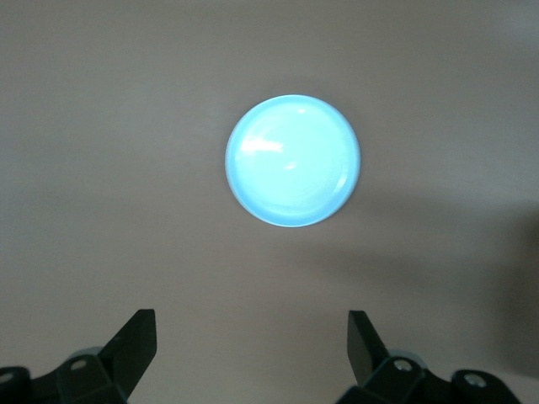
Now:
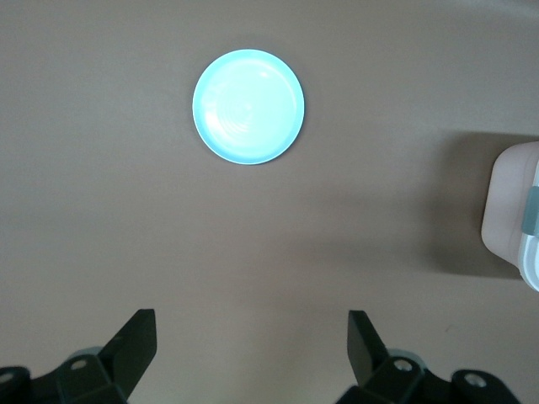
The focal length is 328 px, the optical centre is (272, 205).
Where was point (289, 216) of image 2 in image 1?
[327, 288]
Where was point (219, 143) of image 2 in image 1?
[254, 197]
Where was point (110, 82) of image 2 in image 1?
[140, 120]
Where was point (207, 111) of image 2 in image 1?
[244, 160]
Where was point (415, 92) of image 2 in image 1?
[495, 156]
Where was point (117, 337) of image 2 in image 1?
on the gripper
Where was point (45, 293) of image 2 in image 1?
[50, 340]
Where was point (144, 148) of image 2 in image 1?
[169, 195]
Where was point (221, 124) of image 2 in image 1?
[258, 176]
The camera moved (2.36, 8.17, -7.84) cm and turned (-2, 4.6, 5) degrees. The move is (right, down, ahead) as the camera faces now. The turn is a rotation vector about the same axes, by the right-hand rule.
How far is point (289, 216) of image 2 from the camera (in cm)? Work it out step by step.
Match in image 1: (327, 288)
Lens distortion: small
Without the rotation = (327, 288) rotated by (2, -4.6, -5) degrees = (306, 271)
Disparity in y = 271 - 216 = 55 px
Pixels from centre = 271 - 205 = 66 px
Depth = (focal length * move down - pixels from centre * move ahead) / disparity = (328 * 8.17 - 66 * (-7.84)) / 55 = (2679.76 - (-517.44)) / 55 = 3197.2 / 55 = 58.1 cm
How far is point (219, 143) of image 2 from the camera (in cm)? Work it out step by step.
Match in image 1: (254, 197)
Lens distortion: small
Without the rotation = (254, 197) rotated by (2, -4.6, -5) degrees = (226, 188)
Disparity in y = 188 - 143 = 45 px
Pixels from centre = 188 - 205 = -17 px
Depth = (focal length * move down - pixels from centre * move ahead) / disparity = (328 * 8.17 - (-17) * (-7.84)) / 45 = (2679.76 - 133.28) / 45 = 2546.48 / 45 = 56.6 cm
